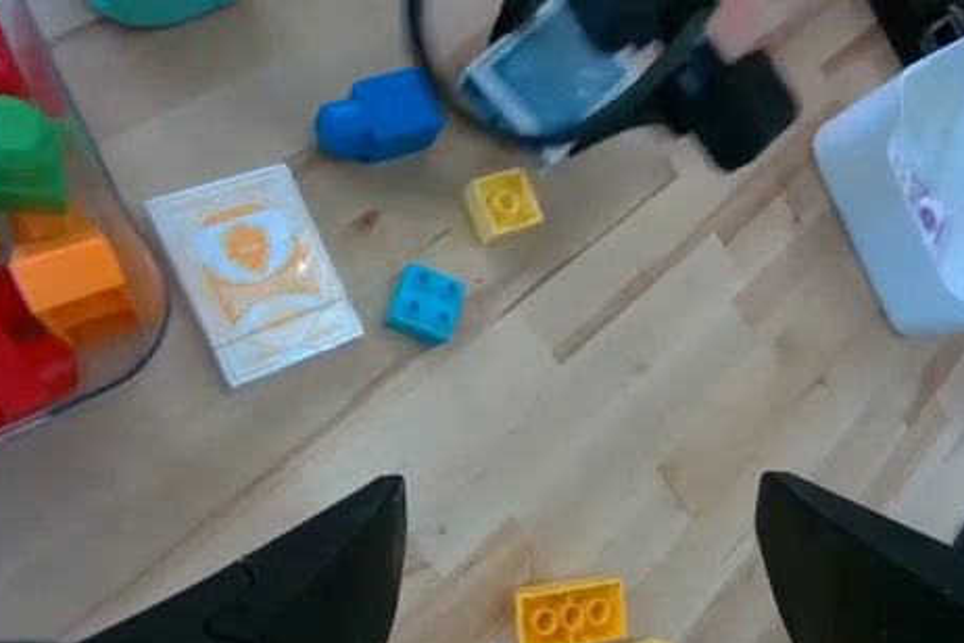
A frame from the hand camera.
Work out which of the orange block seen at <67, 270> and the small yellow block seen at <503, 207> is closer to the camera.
The orange block.
